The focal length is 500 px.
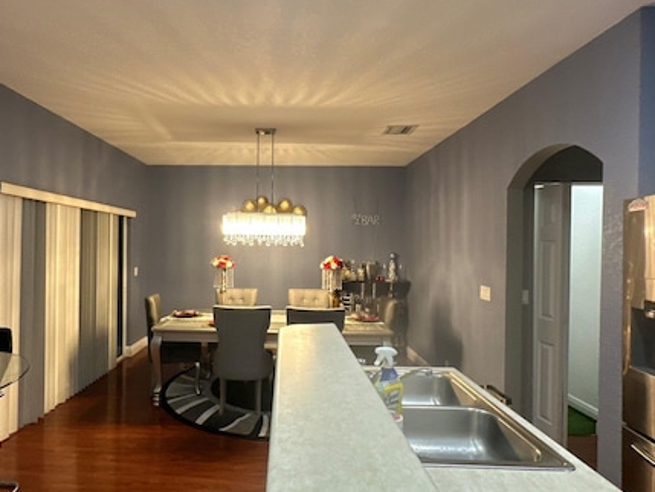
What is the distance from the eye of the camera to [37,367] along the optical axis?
3712 mm

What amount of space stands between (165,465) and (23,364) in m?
1.49

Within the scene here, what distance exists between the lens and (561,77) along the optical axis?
3031mm

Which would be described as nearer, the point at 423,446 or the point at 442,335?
the point at 423,446

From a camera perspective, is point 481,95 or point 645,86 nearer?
point 645,86

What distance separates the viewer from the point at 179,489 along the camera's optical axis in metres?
2.85

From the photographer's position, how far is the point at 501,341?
3.82m

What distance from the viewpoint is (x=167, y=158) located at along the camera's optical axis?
6166 mm

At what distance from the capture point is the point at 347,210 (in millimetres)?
6990

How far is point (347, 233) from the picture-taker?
6987 mm

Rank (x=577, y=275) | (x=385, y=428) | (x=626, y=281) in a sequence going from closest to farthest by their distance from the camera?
(x=385, y=428), (x=626, y=281), (x=577, y=275)

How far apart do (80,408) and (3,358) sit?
2266mm

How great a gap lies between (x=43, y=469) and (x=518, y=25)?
146 inches

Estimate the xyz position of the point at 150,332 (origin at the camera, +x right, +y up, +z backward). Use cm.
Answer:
(-161, -79, -437)

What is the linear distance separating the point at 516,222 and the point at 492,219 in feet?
0.98

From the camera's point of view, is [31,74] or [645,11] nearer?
[645,11]

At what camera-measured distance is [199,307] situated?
6.80 meters

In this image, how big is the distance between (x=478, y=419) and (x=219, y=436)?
2468 millimetres

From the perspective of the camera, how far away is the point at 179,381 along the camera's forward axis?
4.98 metres

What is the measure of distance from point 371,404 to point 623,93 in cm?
220

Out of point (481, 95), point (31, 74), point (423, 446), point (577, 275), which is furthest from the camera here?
point (577, 275)

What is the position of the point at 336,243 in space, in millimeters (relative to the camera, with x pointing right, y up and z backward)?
(108, 31, -6969)

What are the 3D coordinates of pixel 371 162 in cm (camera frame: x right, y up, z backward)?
(56, 110, -667)
